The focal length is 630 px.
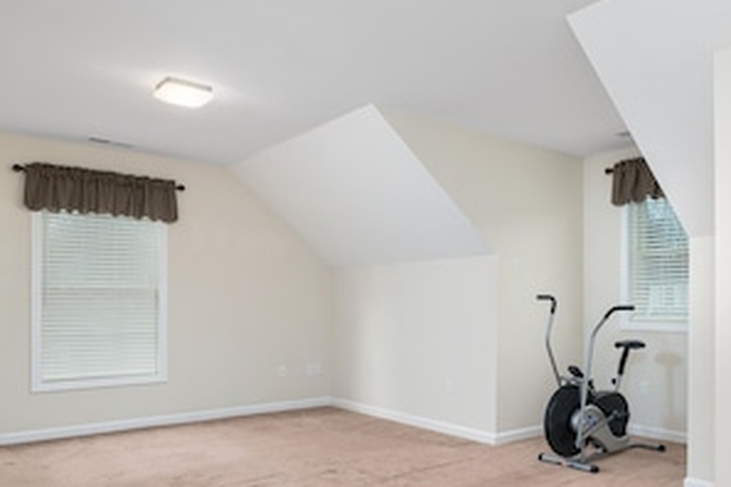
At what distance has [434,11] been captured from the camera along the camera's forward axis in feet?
10.3

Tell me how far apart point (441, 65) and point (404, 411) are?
11.5 feet

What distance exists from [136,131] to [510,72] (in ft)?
10.7

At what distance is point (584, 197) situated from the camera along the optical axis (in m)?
5.61

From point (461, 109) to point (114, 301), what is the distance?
3.72 m

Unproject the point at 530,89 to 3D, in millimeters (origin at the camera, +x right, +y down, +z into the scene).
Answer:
(1101, -998, 4059)

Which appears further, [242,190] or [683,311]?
[242,190]

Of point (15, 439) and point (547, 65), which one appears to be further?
point (15, 439)

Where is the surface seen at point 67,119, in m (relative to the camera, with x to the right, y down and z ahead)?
(-2.09, -0.90, 5.53)

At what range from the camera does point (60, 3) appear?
3.49m

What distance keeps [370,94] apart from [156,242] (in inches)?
121

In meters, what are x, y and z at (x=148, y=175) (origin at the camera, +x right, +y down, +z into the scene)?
(-1.85, -0.58, 6.54)

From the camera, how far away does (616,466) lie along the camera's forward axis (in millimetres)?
4064

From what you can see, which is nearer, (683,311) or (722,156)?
(722,156)

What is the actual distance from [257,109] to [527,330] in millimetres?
2732

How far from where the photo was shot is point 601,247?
5.40m

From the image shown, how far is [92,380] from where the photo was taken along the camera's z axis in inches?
246

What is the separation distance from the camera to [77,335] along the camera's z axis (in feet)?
20.5

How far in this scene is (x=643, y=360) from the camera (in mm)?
4935

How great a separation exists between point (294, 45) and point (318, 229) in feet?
10.7

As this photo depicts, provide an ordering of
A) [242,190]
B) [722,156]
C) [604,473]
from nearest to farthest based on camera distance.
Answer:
[722,156]
[604,473]
[242,190]

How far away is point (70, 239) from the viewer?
6293mm

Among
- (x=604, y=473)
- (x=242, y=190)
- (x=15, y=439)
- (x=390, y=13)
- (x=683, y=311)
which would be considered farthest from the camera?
(x=242, y=190)
